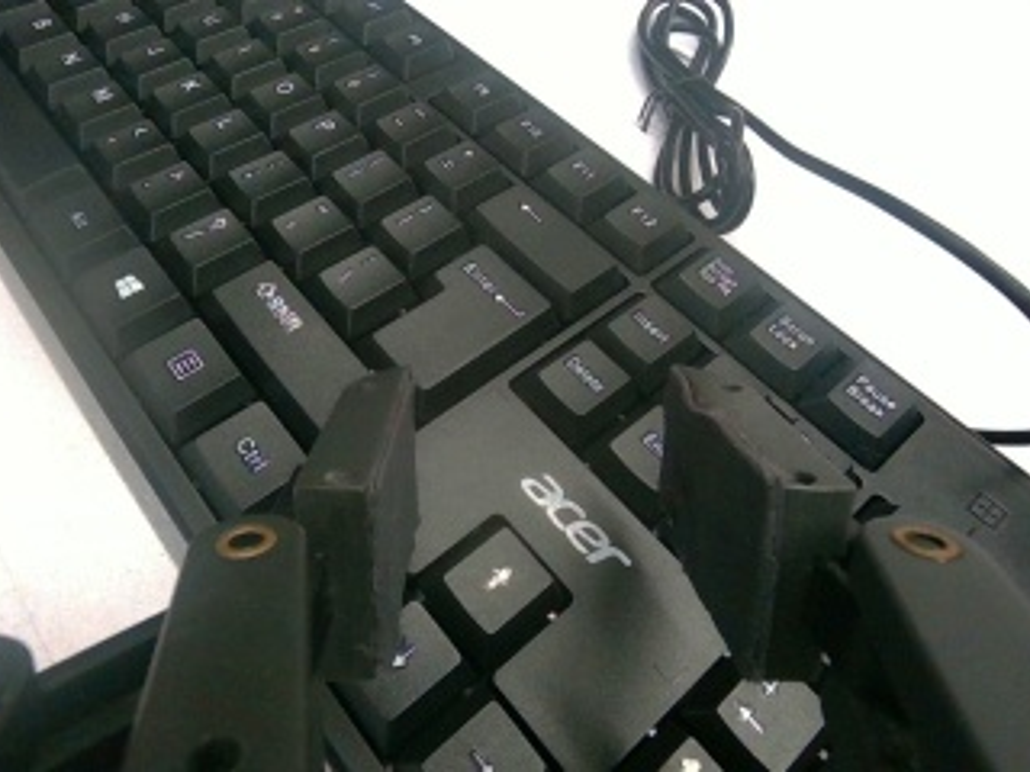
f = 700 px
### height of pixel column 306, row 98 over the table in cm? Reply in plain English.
It's 2.2 cm up.

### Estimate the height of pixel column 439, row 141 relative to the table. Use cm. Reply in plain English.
It's 2.2 cm up.

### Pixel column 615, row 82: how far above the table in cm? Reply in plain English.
It's 0.0 cm up.

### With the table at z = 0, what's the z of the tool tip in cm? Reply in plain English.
I'd estimate 3.3 cm.

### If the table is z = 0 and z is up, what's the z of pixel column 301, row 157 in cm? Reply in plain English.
Its height is 2.0 cm.

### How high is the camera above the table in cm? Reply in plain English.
It's 12.9 cm up.

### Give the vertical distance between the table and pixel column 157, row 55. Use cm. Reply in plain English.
Its height is 2.1 cm.

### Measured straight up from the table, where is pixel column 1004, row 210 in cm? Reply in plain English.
It's 0.0 cm up.

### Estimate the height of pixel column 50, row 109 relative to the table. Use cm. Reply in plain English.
Its height is 1.6 cm.

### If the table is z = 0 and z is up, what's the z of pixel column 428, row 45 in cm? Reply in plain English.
Its height is 2.3 cm.

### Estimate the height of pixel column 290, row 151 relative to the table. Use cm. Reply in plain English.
Its height is 1.9 cm.

